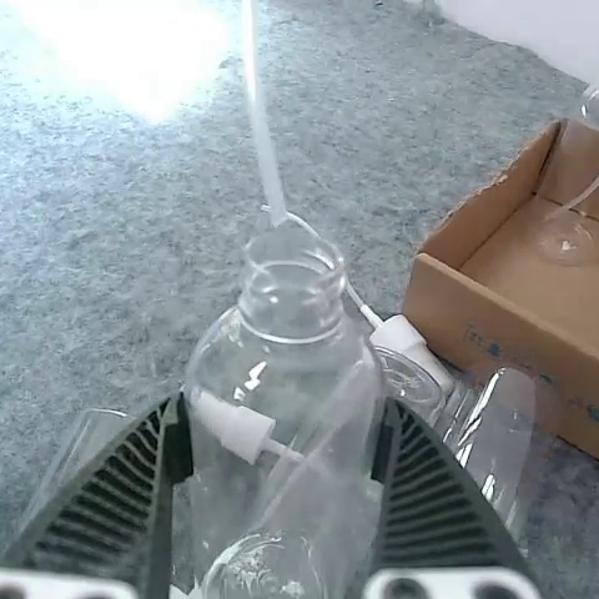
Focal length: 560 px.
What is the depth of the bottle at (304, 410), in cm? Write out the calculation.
Real span ≈ 4.4 cm
Edges: (189, 410), (382, 410)
Span in the image = 382 - 189 = 193 px
Depth = focal length · real span / span in the image = 560 · 4.4 / 193 = 12.8 cm
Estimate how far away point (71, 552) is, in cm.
8.5
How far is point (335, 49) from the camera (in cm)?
48.6
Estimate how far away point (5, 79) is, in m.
0.44
